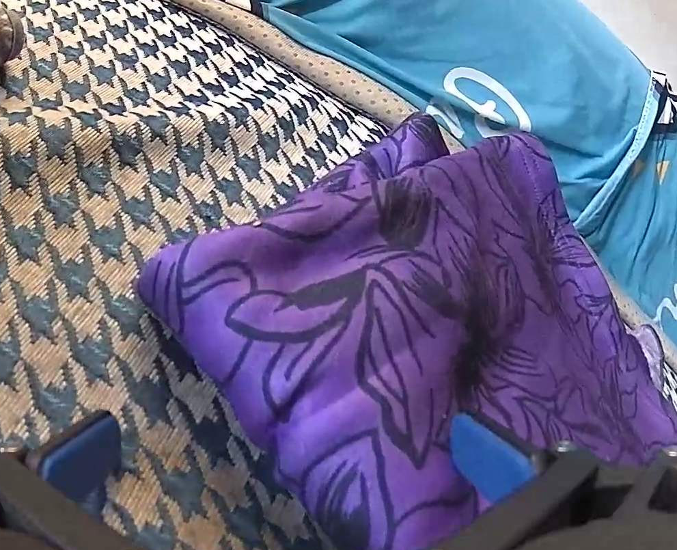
### Compute the depth of the purple cloth at (410, 317) in camera coordinates.
6.2 inches

### How far is the spot at (230, 348) from me, looking through this camera?
5.6 inches

### What distance separates the spot at (237, 336) from the camera?
5.6 inches

### Need depth of the spot at (346, 126) from the camera.
12.7 inches

